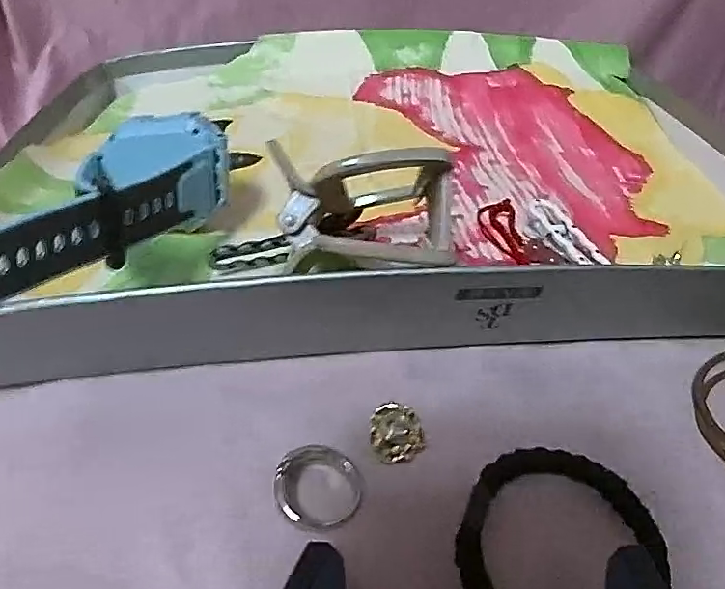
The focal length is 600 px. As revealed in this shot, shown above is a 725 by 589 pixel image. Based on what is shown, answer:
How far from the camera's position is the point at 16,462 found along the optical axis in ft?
0.459

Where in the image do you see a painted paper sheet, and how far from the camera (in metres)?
(582, 140), 0.308 metres

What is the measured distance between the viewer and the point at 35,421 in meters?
0.151

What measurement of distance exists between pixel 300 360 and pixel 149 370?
0.045m

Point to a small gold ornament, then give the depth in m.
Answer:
[396, 434], 0.145 m

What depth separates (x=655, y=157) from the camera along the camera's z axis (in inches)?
11.73

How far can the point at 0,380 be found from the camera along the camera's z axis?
0.158m

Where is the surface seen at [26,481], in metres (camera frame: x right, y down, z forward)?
(-0.092, 0.044, 0.135)

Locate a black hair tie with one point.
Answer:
(486, 522)

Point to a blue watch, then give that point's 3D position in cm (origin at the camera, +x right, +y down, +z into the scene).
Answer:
(148,198), at (-6.4, -3.0, 16.7)

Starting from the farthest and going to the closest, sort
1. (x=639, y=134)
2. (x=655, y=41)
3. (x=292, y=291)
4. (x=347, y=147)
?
(x=655, y=41), (x=639, y=134), (x=347, y=147), (x=292, y=291)

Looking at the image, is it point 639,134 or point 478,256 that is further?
point 639,134

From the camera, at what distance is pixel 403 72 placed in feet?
1.118

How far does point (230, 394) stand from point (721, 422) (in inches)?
5.69

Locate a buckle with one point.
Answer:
(379, 198)

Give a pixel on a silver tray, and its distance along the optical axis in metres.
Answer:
(389,338), 0.165 metres

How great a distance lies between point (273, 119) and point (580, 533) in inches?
10.20

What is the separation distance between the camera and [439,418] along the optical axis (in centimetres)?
15.3

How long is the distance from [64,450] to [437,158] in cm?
12.3

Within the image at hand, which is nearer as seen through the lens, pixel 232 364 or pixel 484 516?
pixel 484 516

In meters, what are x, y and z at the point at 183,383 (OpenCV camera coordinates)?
(-0.051, 0.023, 0.162)

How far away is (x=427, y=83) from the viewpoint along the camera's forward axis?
336 mm

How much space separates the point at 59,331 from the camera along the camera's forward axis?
0.486 ft
